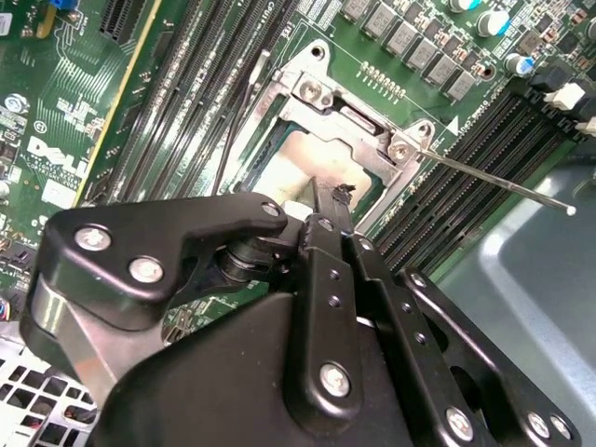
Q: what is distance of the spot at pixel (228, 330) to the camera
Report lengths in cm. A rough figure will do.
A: approximately 7 centimeters
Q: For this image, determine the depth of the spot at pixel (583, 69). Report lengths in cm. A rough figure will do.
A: approximately 15 centimeters
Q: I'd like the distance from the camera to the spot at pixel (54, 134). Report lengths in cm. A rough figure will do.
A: approximately 16 centimeters
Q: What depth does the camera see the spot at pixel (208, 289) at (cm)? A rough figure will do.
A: approximately 10 centimeters
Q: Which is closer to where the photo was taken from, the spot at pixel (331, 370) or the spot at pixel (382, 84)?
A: the spot at pixel (331, 370)
